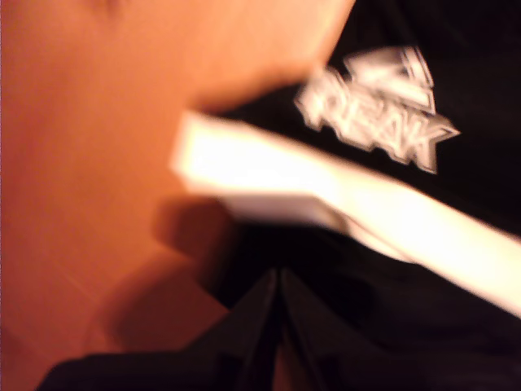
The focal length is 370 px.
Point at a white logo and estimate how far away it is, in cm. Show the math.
Location: (383, 107)
Edge pixels: (318, 73), (449, 120)
Apparent size = √((449 − 318)² + (120 − 73)²) = 139 px
Physical size ≈ 5.8 cm
Depth = focal length × physical size / apparent size = 370 × 5.8 / 139 = 15.4 cm
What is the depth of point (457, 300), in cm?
16.6
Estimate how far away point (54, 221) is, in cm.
21.3
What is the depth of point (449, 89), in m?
0.149
